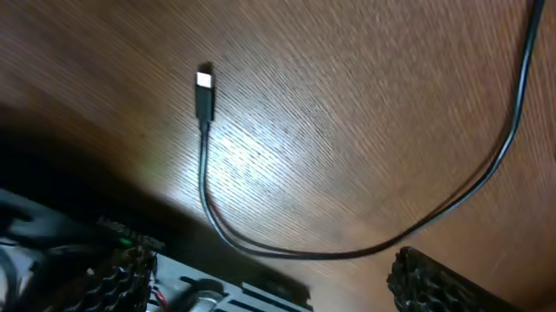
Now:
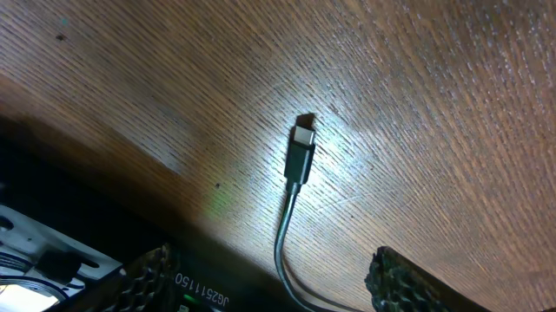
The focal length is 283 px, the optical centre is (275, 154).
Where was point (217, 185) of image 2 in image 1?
[142, 136]
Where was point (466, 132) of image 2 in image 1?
[324, 71]
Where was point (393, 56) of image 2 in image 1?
[260, 14]
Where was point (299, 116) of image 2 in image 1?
[199, 65]
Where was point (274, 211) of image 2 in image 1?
[194, 157]
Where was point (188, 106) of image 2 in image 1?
[107, 61]
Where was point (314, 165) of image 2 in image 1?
[219, 108]
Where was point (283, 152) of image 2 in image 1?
[192, 98]
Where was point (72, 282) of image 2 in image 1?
[2, 240]
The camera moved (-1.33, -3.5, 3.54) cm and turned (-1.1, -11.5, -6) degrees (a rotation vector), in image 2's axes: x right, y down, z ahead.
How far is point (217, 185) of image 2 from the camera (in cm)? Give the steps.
Match in image 1: (142, 136)
Lens distortion: small
With the camera's turn undone = (142, 136) rotated by (1.1, 11.5, 6) degrees = (209, 122)
Shift in y = 122 - 185 = -63 px
Pixels from centre = 122 - 154 = -32 px
Depth = (focal length * move down - pixels from centre * move ahead) / shift = (283 * (-3.5) - (-32) * 3.54) / (-63) = (-990.5 - (-113.28)) / (-63) = -877.22 / (-63) = 13.9 cm
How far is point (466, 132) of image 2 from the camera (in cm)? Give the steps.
Match in image 1: (324, 71)
Lens distortion: small
With the camera's turn undone = (324, 71) rotated by (1.1, 11.5, 6) degrees = (395, 69)
Shift in x = 395 - 466 = -71 px
Pixels from centre = 395 - 275 = 120 px
Depth = (focal length * move right - pixels from centre * move ahead) / shift = (283 * (-1.33) - 120 * 3.54) / (-71) = (-376.39 - 424.8) / (-71) = -801.19 / (-71) = 11.3 cm
